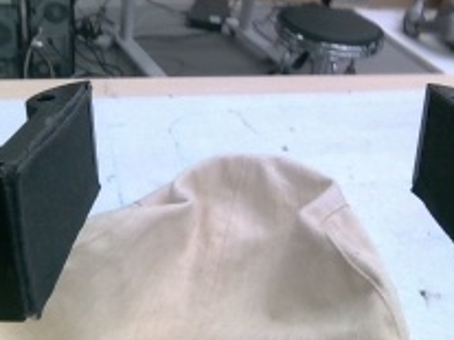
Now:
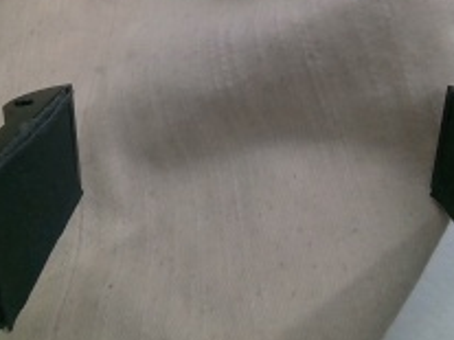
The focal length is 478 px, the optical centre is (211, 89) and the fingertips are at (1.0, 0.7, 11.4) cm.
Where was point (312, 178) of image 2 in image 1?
out of view
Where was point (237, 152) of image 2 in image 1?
out of view
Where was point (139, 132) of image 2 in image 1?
out of view
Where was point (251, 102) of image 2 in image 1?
out of view
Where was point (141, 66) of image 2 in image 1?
out of view
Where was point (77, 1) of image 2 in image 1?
[185, 299]
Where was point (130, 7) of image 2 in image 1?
[216, 312]
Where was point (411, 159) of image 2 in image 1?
out of view
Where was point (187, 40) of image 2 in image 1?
out of view
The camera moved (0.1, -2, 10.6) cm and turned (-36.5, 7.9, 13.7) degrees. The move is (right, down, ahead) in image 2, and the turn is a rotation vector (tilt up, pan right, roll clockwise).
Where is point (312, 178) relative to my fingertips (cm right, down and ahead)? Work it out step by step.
Same point in image 1: out of view, so can't triangulate
Depth ≈ 10.9 cm
Right of the camera = (x - centre x) · depth / focal length = (312 - 211) · 10.9 / 478 = 2.3 cm
Down from the camera = (y - centre y) · depth / focal length = (178 - 89) · 10.9 / 478 = 2.0 cm
From the fingertips = (right, down, depth) - fingertips = (2.3, 2.0, 10.9) - (1.0, 0.7, 11.4) = (1.3, 1.3, -0.5) cm
If I closed now, would that point be between the fingertips? maybe
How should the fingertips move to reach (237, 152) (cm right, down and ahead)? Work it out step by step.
Same point in image 1: out of view, so can't triangulate
Depth ≈ 11.8 cm
Right of the camera = (x - centre x) · depth / focal length = (237 - 211) · 11.8 / 478 = 0.6 cm
Down from the camera = (y - centre y) · depth / focal length = (152 - 89) · 11.8 / 478 = 1.6 cm
From the fingertips = (right, down, depth) - fingertips = (0.6, 1.6, 11.8) - (1.0, 0.7, 11.4) = (-0.4, 0.9, 0.4) cm
If I closed now, would that point be between the fingertips? yes
